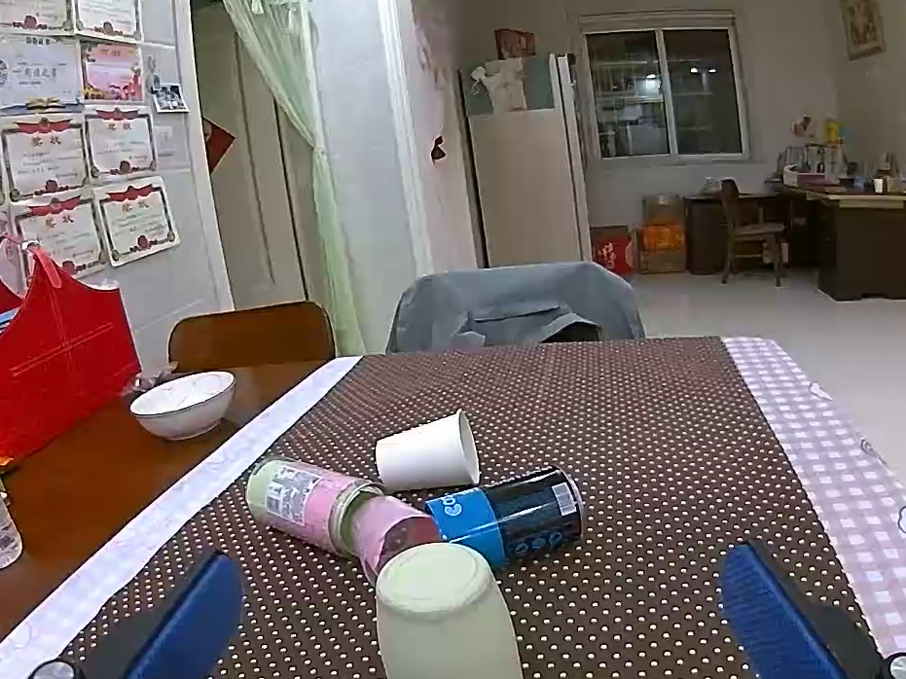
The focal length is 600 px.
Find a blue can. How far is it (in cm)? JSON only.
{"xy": [519, 518], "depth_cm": 42.3}
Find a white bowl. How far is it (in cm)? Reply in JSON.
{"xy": [151, 409], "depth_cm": 81.5}
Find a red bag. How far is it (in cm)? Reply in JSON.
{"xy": [59, 361], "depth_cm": 88.3}
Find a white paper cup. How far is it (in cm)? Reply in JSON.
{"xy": [443, 620], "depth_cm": 26.9}
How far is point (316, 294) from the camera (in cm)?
261.5
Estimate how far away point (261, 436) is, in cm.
75.4
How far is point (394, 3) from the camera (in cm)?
224.6
